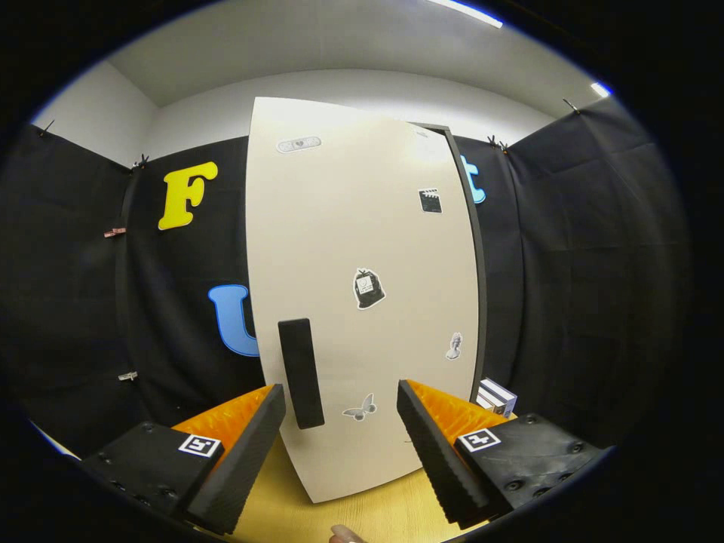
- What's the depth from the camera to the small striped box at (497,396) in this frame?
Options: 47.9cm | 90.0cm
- 47.9cm
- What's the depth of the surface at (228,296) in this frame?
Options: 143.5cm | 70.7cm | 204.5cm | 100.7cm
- 70.7cm
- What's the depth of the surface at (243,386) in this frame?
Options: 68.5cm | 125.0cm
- 68.5cm
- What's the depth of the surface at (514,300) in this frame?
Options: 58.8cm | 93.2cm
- 93.2cm
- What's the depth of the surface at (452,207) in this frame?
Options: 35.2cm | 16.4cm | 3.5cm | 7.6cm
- 35.2cm
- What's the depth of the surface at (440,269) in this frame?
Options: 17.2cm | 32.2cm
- 32.2cm
